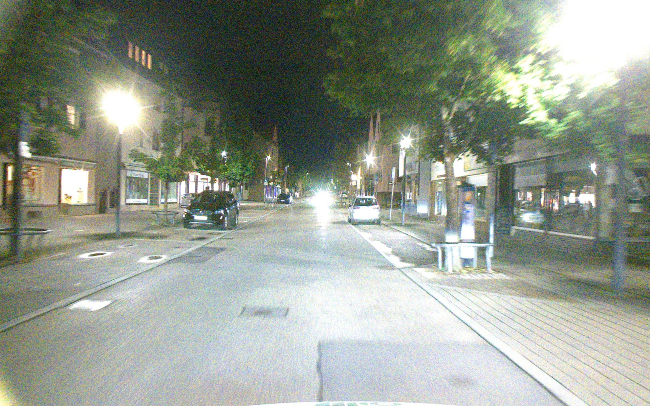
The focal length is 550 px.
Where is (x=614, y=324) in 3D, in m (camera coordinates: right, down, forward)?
(3.42, 1.43, 6.58)

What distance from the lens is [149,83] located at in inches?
1581

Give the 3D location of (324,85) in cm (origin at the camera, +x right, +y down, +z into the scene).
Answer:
(-15, -275, 1378)

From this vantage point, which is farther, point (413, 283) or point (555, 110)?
point (555, 110)

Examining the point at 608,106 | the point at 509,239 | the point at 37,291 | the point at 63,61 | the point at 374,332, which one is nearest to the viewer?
the point at 374,332

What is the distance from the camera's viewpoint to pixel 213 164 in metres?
36.9

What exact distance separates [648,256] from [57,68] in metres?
13.9

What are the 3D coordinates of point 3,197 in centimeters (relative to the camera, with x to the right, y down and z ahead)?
(-1460, -9, 2443)

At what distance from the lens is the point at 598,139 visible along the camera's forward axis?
10615 millimetres

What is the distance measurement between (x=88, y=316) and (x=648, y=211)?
1473 centimetres

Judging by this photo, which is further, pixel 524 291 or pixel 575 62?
pixel 575 62

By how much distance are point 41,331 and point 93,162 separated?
28115 millimetres

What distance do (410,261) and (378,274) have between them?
8.58 ft

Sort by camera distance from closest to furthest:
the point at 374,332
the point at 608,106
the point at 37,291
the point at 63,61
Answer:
the point at 374,332
the point at 37,291
the point at 608,106
the point at 63,61

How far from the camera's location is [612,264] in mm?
12209

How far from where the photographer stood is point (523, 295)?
335 inches

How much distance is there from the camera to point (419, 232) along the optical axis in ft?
77.6

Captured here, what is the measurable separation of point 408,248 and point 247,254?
17.1ft

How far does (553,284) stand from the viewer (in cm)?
969

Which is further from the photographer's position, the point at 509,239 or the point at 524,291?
the point at 509,239

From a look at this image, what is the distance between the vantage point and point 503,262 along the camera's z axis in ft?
43.8

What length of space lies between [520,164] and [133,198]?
28090mm

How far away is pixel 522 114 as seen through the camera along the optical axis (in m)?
11.4
